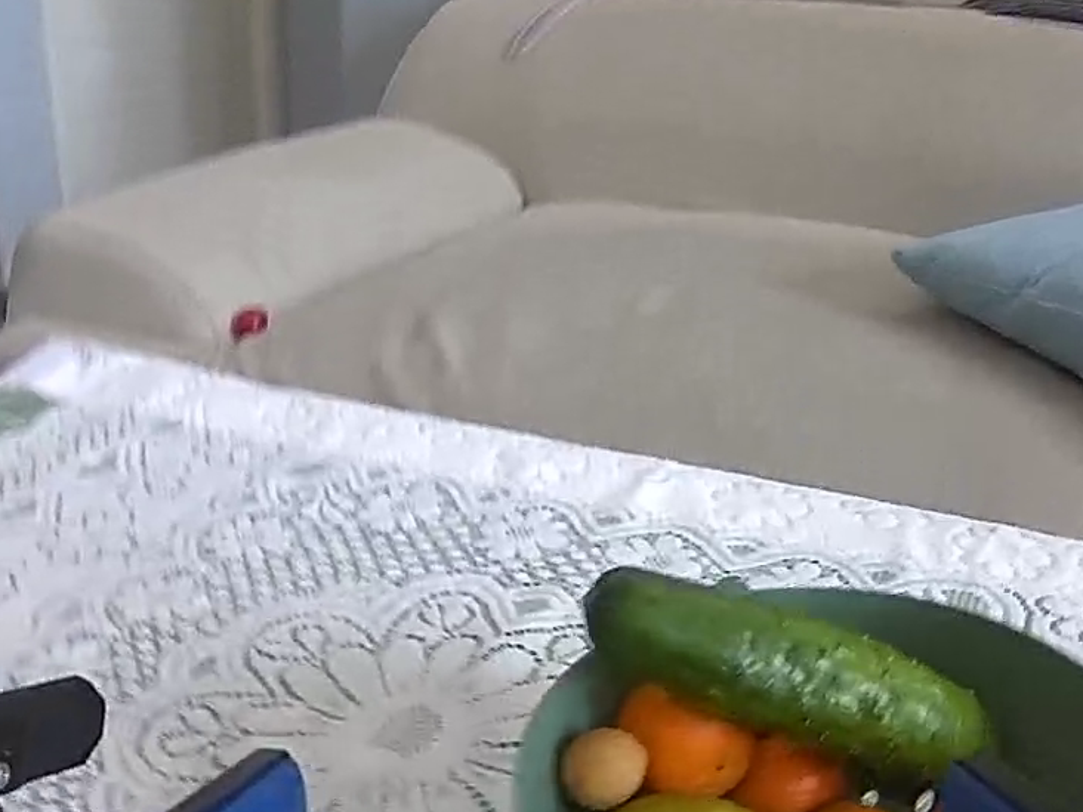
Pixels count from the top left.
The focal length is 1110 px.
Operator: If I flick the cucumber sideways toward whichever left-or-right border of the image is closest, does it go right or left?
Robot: Right
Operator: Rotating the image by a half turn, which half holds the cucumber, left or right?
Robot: Left
